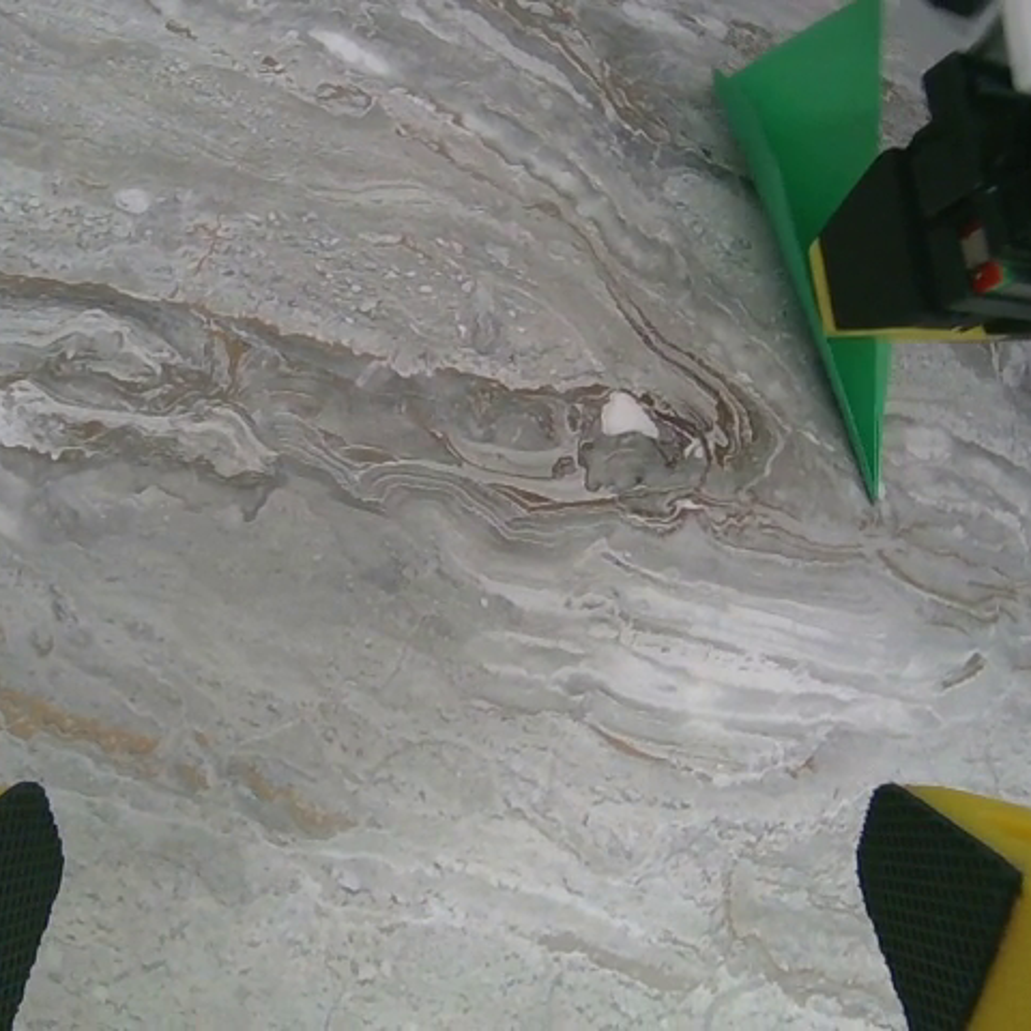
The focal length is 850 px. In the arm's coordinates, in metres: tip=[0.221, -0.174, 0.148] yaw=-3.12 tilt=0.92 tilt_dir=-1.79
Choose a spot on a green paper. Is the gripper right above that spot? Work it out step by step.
Green paper: at (802, 106)
Spot straight below the gripper: (298, 876)
Offset right in the picture ≈ 0.166 m
Offset up in the picture ≈ 0.273 m
Picture right, in the arm's axes = (cos(yaw), sin(yaw)) = (cos(-3.12), sin(-3.12)) = (-1.000, -0.022)
Picture up, in the arm's axes = (-sin(yaw), cos(yaw)) = (0.022, -1.000)
Move = offset right * picture right + offset up * picture up = 0.166 * (-1.000, -0.022) + 0.273 * (0.022, -1.000) = (-0.160, -0.277) m
Target = tip + move = (0.221, -0.174) + (-0.160, -0.277) = (0.061, -0.451) m
Distance to move = sqrt((-0.160)^2 + (-0.277)^2) = 0.320 m
Lined up (within 0.02 m)? 0.320 >= 0.02, so no
